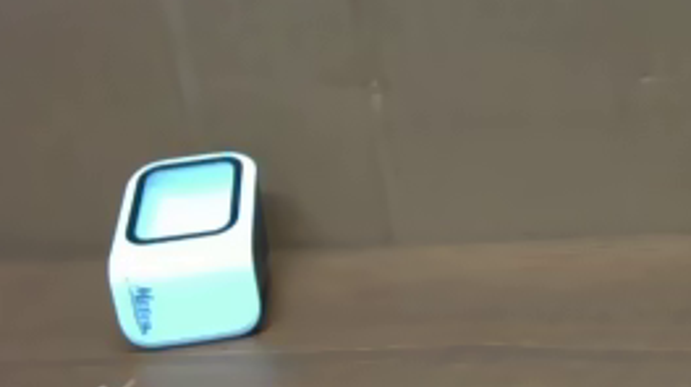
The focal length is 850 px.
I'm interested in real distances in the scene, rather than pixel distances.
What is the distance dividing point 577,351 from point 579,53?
0.702 ft

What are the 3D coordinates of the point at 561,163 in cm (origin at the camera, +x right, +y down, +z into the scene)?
(15.5, -2.2, 59.7)

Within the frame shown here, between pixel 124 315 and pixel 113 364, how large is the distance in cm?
3.2

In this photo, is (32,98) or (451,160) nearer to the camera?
(451,160)

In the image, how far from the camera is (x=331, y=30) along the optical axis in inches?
24.25

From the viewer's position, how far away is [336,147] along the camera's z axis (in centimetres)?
64.6

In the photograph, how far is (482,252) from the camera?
24.15 inches

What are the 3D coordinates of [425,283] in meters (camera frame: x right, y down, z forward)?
(0.056, 0.062, 0.582)

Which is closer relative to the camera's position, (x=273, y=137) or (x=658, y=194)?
(x=658, y=194)

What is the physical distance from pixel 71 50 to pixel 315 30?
192 mm

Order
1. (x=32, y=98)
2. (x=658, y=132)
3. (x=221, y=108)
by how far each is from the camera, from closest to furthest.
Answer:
(x=658, y=132) < (x=221, y=108) < (x=32, y=98)

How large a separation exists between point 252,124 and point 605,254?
27.8 centimetres

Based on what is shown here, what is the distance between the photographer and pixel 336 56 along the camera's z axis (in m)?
0.622

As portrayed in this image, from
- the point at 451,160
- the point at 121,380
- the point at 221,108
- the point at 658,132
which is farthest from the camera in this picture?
the point at 221,108

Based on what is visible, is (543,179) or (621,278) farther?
(543,179)

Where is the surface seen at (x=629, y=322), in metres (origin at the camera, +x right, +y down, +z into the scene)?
(0.169, 0.077, 0.485)

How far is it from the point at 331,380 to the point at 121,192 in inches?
11.92

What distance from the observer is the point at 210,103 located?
66.3cm

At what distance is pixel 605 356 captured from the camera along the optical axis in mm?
453

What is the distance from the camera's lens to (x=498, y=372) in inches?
18.04

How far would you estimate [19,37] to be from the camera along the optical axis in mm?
691

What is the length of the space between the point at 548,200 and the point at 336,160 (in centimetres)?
16.1

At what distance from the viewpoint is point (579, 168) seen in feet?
1.952
